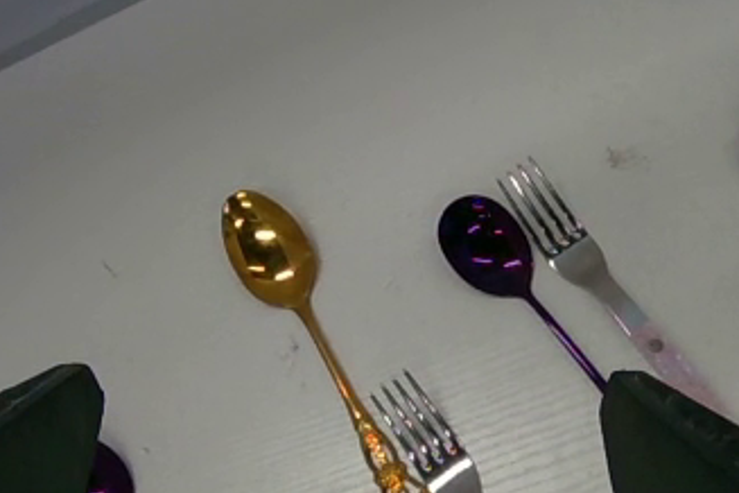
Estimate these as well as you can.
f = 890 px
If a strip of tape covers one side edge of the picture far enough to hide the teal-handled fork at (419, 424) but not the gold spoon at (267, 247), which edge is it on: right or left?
right
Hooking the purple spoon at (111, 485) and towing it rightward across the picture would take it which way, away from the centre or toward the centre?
toward the centre
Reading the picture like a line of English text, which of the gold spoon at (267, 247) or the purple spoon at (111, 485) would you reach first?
the purple spoon
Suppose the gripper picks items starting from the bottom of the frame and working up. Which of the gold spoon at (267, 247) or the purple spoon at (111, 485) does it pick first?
the purple spoon
